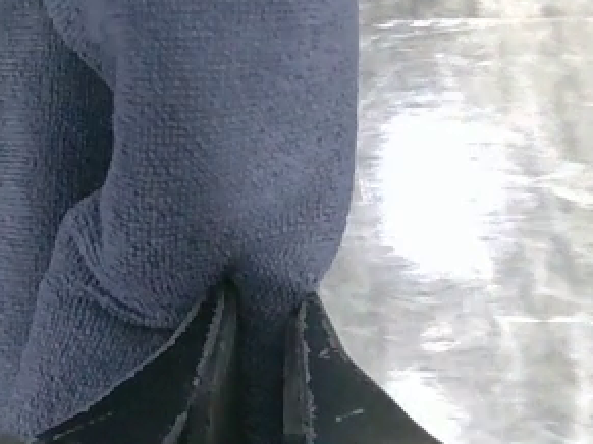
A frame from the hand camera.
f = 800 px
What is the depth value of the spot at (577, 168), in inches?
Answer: Around 7.0 in
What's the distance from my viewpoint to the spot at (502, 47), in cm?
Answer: Around 17.1 cm
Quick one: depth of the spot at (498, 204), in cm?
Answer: Around 17.8 cm
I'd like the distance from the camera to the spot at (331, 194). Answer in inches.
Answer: Around 5.3 in
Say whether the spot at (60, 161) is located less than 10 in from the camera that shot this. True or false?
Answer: True
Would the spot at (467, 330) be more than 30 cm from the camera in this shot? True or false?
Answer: False
